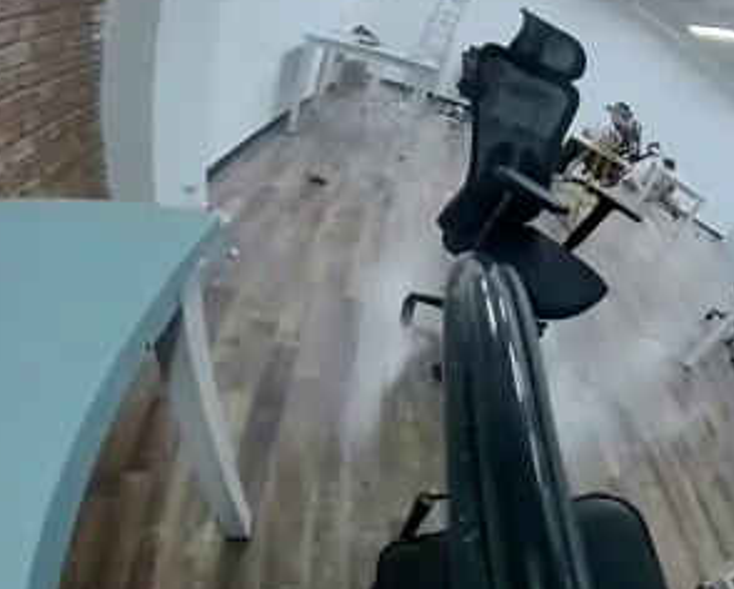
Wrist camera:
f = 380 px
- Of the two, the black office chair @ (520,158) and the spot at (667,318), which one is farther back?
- The spot at (667,318).
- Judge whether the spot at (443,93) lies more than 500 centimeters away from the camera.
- Yes.
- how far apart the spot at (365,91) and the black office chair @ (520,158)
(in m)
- 5.118 meters.
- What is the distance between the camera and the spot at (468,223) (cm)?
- 126.4 centimeters.
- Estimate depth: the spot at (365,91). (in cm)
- 577.0 centimeters.
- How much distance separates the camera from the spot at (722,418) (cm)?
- 143.0 centimeters.
